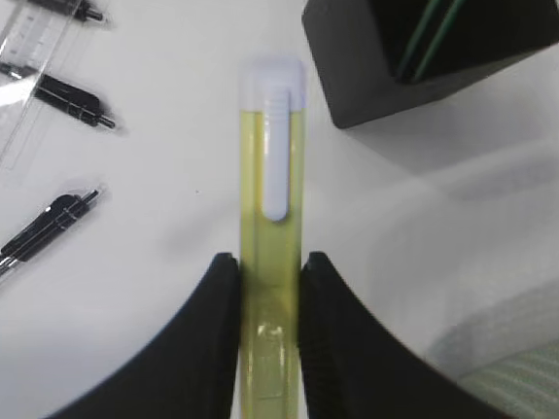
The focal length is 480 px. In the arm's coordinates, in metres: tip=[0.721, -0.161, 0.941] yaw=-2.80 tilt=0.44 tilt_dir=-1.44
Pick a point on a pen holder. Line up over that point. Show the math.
Pen holder: pixel (367, 60)
Where the gripper would land: (267, 267)
Gap right in the image ≈ 0.050 m
Gap up in the image ≈ 0.069 m
Image right, in the arm's axes = (cos(yaw), sin(yaw)) = (cos(-2.80), sin(-2.80)) = (-0.942, -0.335)
Image up, in the arm's axes = (-sin(yaw), cos(yaw)) = (0.335, -0.942)
Move = gap right * image right + gap up * image up = 0.050 * (-0.942, -0.335) + 0.069 * (0.335, -0.942) = (-0.024, -0.082) m
Target = tip + move = (0.721, -0.161) + (-0.024, -0.082) = (0.697, -0.243) m
Length of the move = sqrt((-0.024)^2 + (-0.082)^2) = 0.085 m
Lined up before the move (within 0.02 m)? 0.085 >= 0.02, so no
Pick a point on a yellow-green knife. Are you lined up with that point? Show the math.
Yellow-green knife: pixel (270, 176)
Where the gripper would land: (267, 267)
Gap right in the image ≈ -0.001 m
Gap up in the image ≈ 0.024 m
Image right, in the arm's axes = (cos(yaw), sin(yaw)) = (cos(-2.80), sin(-2.80)) = (-0.942, -0.335)
Image up, in the arm's axes = (-sin(yaw), cos(yaw)) = (0.335, -0.942)
Move = gap right * image right + gap up * image up = -0.001 * (-0.942, -0.335) + 0.024 * (0.335, -0.942) = (0.009, -0.022) m
Target = tip + move = (0.721, -0.161) + (0.009, -0.022) = (0.730, -0.183) m
Length of the move = sqrt(0.009^2 + (-0.022)^2) = 0.024 m
Lined up (within 0.02 m)? 0.024 >= 0.02, so no
